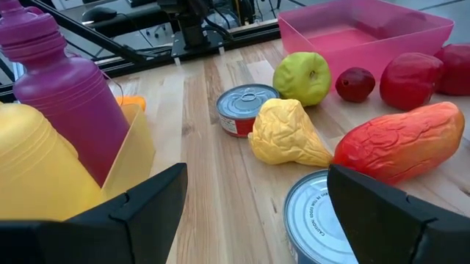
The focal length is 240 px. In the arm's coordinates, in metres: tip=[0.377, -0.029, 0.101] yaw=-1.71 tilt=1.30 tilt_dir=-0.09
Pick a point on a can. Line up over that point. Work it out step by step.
Can: at (240, 102)
Spot straight below the gripper: below the picture
Offset right in the picture ≈ -0.018 m
Offset up in the picture ≈ 0.207 m
Picture right, in the arm's axes = (cos(yaw), sin(yaw)) = (cos(-1.71), sin(-1.71)) = (-0.139, -0.990)
Picture up, in the arm's axes = (-sin(yaw), cos(yaw)) = (0.990, -0.139)
Move = offset right × picture right + offset up × picture up = -0.018 × (-0.139, -0.990) + 0.207 × (0.990, -0.139) = (0.207, -0.011) m
New position = tip + move = (0.377, -0.029) + (0.207, -0.011) = (0.584, -0.040) m
Length of the move = √(0.207² + (-0.011)²) = 0.207 m
Lined up already (within 0.02 m)? 0.207 ≥ 0.02, so no
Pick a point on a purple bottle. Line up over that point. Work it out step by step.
Purple bottle: at (61, 86)
Spot straight below the gripper: below the picture
Offset right in the picture ≈ -0.156 m
Offset up in the picture ≈ 0.107 m
Picture right, in the arm's axes = (cos(yaw), sin(yaw)) = (cos(-1.71), sin(-1.71)) = (-0.139, -0.990)
Picture up, in the arm's axes = (-sin(yaw), cos(yaw)) = (0.990, -0.139)
Move = offset right × picture right + offset up × picture up = -0.156 × (-0.139, -0.990) + 0.107 × (0.990, -0.139) = (0.128, 0.140) m
New position = tip + move = (0.377, -0.029) + (0.128, 0.140) = (0.505, 0.111) m
Length of the move = √(0.128² + 0.140²) = 0.190 m
Lined up already (within 0.02 m)? 0.190 ≥ 0.02, so no
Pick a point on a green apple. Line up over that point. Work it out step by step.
Green apple: at (302, 74)
Spot straight below the gripper: below the picture
Offset right in the picture ≈ 0.065 m
Offset up in the picture ≈ 0.203 m
Picture right, in the arm's axes = (cos(yaw), sin(yaw)) = (cos(-1.71), sin(-1.71)) = (-0.139, -0.990)
Picture up, in the arm's axes = (-sin(yaw), cos(yaw)) = (0.990, -0.139)
Move = offset right × picture right + offset up × picture up = 0.065 × (-0.139, -0.990) + 0.203 × (0.990, -0.139) = (0.192, -0.093) m
New position = tip + move = (0.377, -0.029) + (0.192, -0.093) = (0.569, -0.122) m
Length of the move = √(0.192² + (-0.093)²) = 0.213 m
Lined up already (within 0.02 m)? 0.213 ≥ 0.02, so no
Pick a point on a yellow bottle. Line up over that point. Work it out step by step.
Yellow bottle: at (49, 189)
Spot straight below the gripper: below the picture
Offset right in the picture ≈ -0.146 m
Offset up in the picture ≈ 0.031 m
Picture right, in the arm's axes = (cos(yaw), sin(yaw)) = (cos(-1.71), sin(-1.71)) = (-0.139, -0.990)
Picture up, in the arm's axes = (-sin(yaw), cos(yaw)) = (0.990, -0.139)
Move = offset right × picture right + offset up × picture up = -0.146 × (-0.139, -0.990) + 0.031 × (0.990, -0.139) = (0.051, 0.140) m
New position = tip + move = (0.377, -0.029) + (0.051, 0.140) = (0.428, 0.111) m
Length of the move = √(0.051² + 0.140²) = 0.149 m
Lined up already (within 0.02 m)? 0.149 ≥ 0.02, so no
